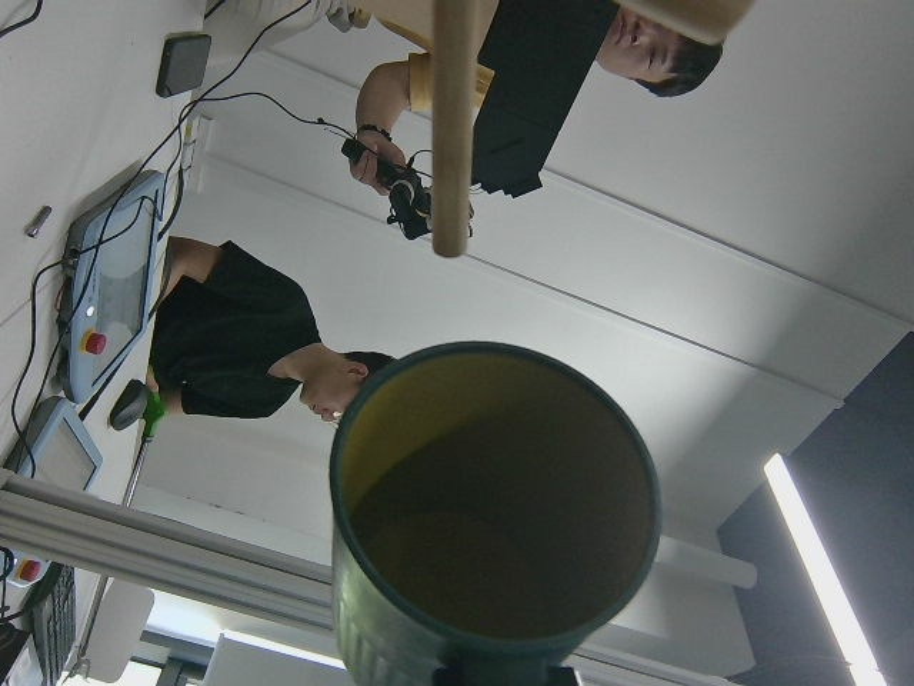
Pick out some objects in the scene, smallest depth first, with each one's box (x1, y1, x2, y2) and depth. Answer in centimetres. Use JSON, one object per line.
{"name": "wooden rod", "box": [431, 0, 478, 257], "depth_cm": 14.2}
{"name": "black panel", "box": [473, 0, 617, 197], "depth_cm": 92.0}
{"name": "black keyboard", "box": [30, 563, 76, 686], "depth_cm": 119.4}

